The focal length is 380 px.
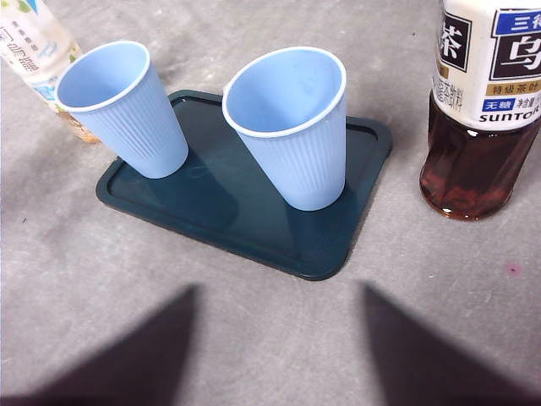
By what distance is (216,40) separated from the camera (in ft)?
1.619

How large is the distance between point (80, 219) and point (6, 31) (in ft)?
0.578

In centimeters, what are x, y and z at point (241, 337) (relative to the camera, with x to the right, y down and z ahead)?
(-2.6, 10.0, 28.1)

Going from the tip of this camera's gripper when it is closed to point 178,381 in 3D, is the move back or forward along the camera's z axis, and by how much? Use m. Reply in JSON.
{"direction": "back", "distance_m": 0.048}

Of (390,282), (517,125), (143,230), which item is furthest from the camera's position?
(143,230)

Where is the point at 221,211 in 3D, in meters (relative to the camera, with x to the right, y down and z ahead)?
(-0.050, 0.009, 0.341)

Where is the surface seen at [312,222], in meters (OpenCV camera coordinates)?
(0.029, 0.017, 0.313)

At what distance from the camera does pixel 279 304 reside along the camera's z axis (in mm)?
287

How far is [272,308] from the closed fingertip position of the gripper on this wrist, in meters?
0.171

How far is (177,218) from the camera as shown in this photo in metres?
0.346

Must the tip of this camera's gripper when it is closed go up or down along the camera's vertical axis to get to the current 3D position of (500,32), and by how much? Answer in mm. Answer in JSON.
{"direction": "up", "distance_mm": 101}

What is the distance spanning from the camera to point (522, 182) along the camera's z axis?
0.292 metres

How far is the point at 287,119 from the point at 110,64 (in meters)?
0.169

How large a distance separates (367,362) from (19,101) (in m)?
0.615

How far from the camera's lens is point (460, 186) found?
10.14 inches

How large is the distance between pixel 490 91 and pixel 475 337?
154 mm

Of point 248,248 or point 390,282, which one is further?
point 248,248

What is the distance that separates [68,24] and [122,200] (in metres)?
0.425

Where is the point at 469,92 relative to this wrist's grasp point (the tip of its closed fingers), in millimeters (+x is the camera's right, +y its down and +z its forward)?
(96, -85, 70)

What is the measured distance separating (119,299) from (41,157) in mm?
235

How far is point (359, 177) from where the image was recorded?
0.325 m

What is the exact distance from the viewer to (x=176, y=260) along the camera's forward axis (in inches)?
12.98

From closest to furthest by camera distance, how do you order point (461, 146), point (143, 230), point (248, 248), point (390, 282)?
1. point (461, 146)
2. point (390, 282)
3. point (248, 248)
4. point (143, 230)

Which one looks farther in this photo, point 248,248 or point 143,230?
point 143,230

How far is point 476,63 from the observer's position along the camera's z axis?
17.9 cm

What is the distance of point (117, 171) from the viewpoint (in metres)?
0.400

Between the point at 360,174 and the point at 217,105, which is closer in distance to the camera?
the point at 360,174
